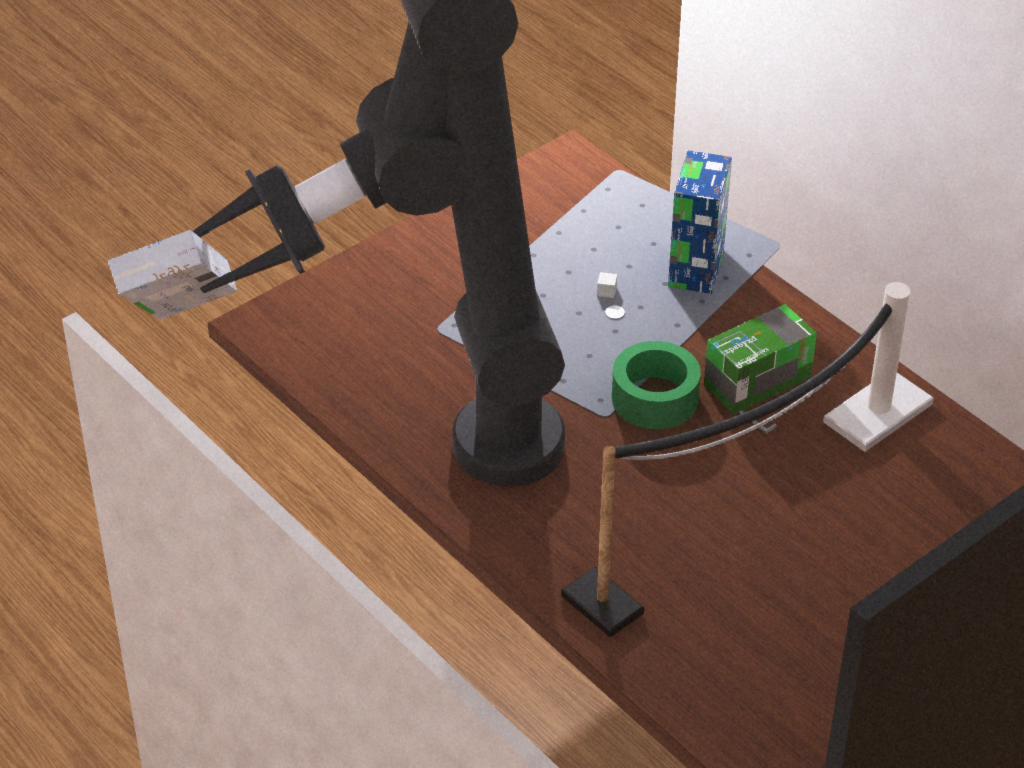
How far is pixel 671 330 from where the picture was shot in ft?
9.797

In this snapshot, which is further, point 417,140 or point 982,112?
point 982,112

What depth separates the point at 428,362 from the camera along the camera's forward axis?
2944mm

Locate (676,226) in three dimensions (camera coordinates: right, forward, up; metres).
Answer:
(0.211, 2.972, 0.202)

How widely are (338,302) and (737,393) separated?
54.5 cm

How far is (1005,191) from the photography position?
116.98 inches

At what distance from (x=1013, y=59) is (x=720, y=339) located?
19.58 inches

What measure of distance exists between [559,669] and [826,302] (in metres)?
0.743

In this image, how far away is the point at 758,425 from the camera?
8.779ft

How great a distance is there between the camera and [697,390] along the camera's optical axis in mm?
2856

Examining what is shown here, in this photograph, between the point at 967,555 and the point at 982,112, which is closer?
the point at 967,555

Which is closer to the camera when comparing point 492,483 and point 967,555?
point 967,555

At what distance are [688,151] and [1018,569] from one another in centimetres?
91.1

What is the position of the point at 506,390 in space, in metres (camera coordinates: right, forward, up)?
(-0.006, 2.684, -0.008)

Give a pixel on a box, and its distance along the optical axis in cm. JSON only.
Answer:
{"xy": [170, 275], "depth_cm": 242.0}

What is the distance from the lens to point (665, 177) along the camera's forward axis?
14.925 feet

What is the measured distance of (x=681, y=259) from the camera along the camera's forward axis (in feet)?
9.869

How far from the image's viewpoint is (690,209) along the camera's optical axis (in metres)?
2.948
